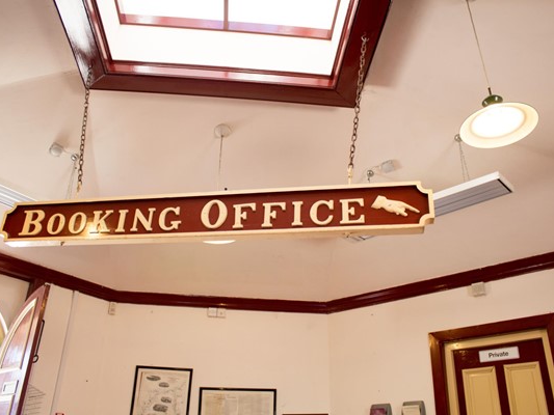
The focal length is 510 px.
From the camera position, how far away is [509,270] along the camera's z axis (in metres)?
5.03

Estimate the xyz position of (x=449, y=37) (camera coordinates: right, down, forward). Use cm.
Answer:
(119, -117, 350)

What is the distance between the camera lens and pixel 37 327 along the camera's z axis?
166 inches

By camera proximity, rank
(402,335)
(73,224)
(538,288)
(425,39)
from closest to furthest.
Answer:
(73,224) → (425,39) → (538,288) → (402,335)

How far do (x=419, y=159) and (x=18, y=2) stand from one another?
3347 mm

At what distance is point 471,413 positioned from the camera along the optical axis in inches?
198

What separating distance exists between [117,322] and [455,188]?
13.6ft

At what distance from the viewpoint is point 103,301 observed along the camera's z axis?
590 cm

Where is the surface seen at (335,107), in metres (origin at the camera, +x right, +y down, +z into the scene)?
(0.48, -0.84, 4.21)

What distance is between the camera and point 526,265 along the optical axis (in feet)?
16.2

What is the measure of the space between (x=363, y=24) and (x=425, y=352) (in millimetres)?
3612

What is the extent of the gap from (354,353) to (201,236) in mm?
4301

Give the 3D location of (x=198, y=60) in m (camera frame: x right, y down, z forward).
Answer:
(-0.61, -1.13, 3.86)

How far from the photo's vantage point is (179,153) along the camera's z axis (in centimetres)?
468

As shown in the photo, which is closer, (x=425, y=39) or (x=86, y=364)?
(x=425, y=39)

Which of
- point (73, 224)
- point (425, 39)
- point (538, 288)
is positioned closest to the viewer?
point (73, 224)

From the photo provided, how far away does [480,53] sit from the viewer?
355cm

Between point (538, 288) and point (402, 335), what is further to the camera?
point (402, 335)

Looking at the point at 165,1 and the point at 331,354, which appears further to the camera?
the point at 331,354

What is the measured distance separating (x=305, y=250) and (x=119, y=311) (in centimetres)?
233

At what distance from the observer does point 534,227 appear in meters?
4.70

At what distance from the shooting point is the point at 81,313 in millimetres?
5594

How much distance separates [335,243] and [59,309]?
3.11 meters
